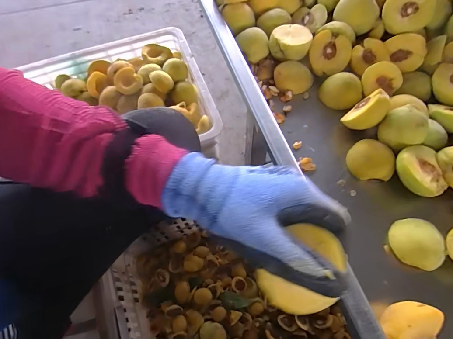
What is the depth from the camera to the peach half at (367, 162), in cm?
35.6
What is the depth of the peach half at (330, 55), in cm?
43.7
